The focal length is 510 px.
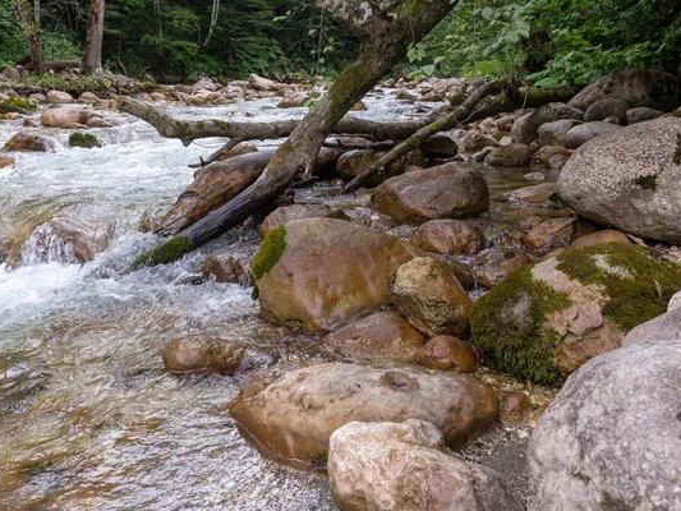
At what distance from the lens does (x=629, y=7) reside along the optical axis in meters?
7.99

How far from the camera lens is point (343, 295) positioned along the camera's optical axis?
3.93m

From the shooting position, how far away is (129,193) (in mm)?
7160

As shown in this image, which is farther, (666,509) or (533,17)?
(533,17)

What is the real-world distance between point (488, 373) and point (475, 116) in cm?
564

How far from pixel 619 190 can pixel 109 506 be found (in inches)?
160

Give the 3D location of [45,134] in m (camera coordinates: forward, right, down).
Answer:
(10.52, -6.17, -2.52)

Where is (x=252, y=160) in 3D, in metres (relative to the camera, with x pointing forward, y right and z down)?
(6.30, -1.09, -1.18)

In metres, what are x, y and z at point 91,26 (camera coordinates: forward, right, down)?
(17.96, -8.86, -8.16)

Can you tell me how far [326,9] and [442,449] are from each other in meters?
3.90

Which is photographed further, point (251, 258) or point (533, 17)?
point (533, 17)

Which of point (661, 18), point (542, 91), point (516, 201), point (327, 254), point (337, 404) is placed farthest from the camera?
point (542, 91)

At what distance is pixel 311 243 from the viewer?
4.14 m

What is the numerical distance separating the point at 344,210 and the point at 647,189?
3117mm

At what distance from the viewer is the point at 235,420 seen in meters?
2.88

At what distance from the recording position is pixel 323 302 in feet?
12.8

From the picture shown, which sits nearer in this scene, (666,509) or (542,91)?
(666,509)

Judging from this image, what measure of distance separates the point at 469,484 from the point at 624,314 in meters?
1.53

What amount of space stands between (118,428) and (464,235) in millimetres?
3451

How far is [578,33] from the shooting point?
8676 millimetres

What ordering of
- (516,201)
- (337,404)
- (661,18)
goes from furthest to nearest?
(661,18) → (516,201) → (337,404)

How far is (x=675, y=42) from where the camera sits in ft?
22.7

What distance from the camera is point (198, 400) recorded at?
3109 millimetres
